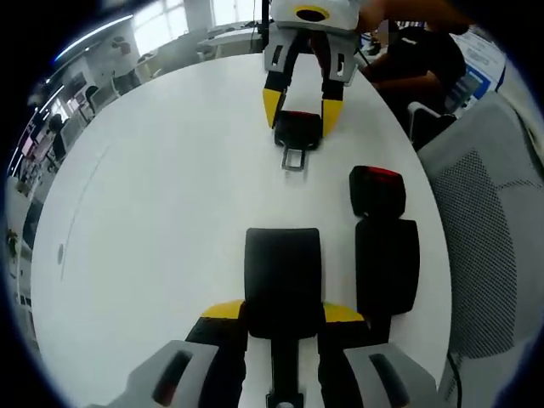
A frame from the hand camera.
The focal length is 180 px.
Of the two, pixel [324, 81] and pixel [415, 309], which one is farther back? Pixel [324, 81].
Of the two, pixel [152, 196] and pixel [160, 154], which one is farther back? Pixel [160, 154].
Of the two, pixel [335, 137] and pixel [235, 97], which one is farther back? Pixel [235, 97].
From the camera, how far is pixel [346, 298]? 12.2 cm.
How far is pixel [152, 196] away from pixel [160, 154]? 6.7 cm.
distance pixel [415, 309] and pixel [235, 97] 36.0 cm.
